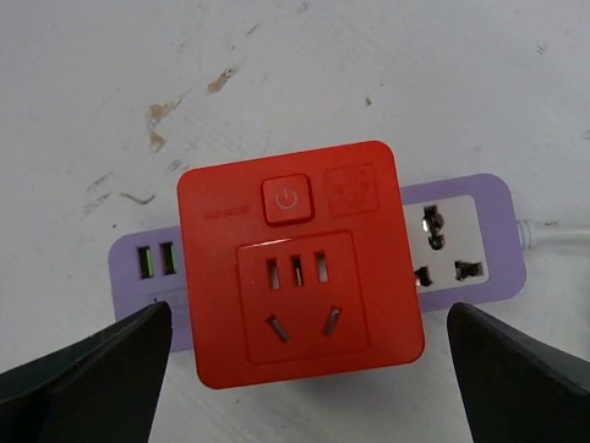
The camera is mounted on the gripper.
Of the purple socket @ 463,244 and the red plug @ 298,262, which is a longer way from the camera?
The purple socket
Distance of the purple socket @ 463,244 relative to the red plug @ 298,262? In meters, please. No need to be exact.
Approx. 0.08 m
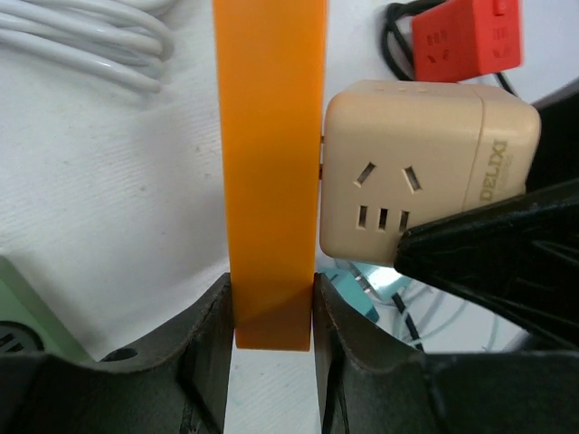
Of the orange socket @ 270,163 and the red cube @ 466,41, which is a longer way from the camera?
The red cube
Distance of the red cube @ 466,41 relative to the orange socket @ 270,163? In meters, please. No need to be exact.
Approx. 0.23 m
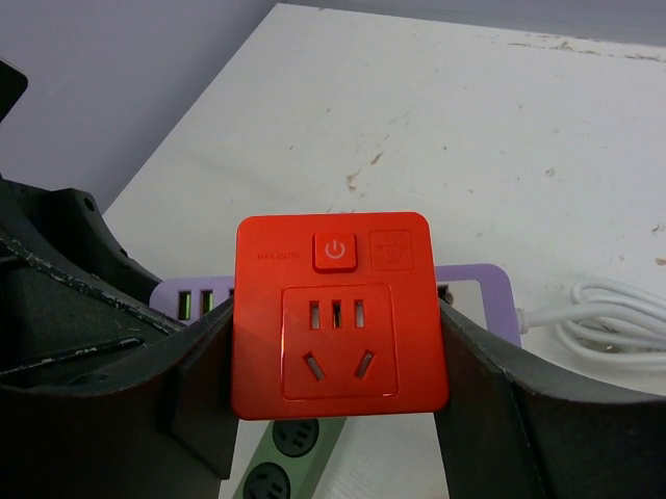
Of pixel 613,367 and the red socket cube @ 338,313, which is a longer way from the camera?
Pixel 613,367
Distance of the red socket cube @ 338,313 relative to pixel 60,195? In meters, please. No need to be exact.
Approx. 0.17 m
